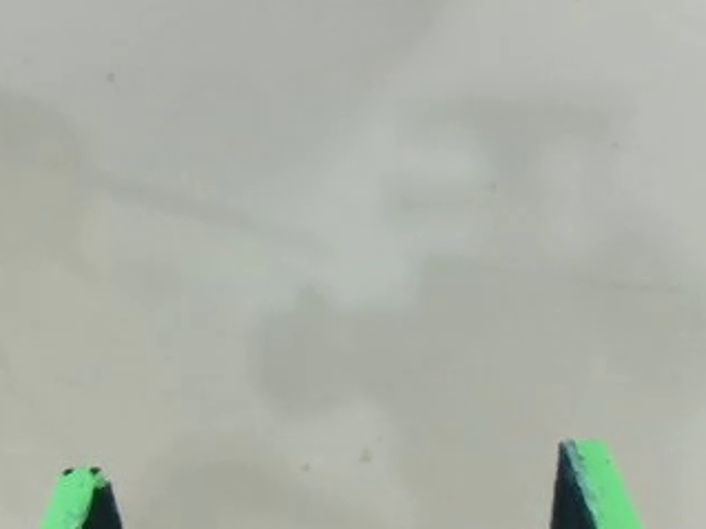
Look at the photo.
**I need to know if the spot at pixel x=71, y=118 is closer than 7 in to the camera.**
No

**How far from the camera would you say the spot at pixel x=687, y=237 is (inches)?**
Approx. 12.3 in

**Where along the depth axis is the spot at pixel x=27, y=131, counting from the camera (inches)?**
Approx. 13.1 in

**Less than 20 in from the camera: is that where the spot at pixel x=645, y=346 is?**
Yes

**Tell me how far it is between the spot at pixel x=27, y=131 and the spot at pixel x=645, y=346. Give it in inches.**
Approx. 11.1 in

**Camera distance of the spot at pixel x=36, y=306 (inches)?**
Approx. 13.4 in

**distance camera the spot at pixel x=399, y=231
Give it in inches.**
Approx. 12.7 in

